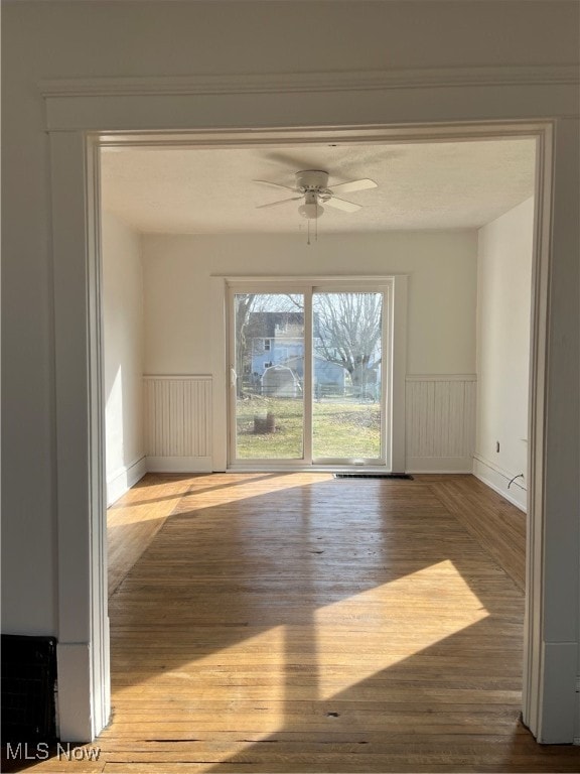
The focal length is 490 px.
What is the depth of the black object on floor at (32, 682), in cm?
166.8
